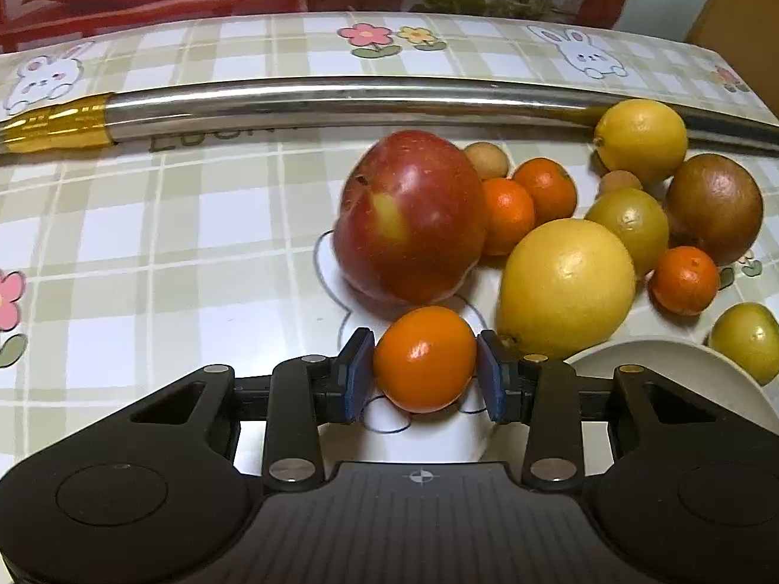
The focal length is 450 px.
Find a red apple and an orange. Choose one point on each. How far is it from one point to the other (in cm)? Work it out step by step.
Red apple: at (412, 220), depth ≈ 15.2 cm
Orange: at (425, 357), depth ≈ 13.8 cm
Offset in the image plane ≈ 4.4 cm
Depth offset = 15.2 − 13.8 = 1.4 cm
Distance = √(offset in the image plane² + depth offset²) = √(4.4² + 1.4²) = 4.6 cm
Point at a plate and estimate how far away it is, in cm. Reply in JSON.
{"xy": [692, 365], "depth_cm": 17.1}
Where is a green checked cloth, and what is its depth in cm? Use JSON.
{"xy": [165, 258], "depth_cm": 17.5}
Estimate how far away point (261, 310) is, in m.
0.17
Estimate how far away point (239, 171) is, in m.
0.21
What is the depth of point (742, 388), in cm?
16.5
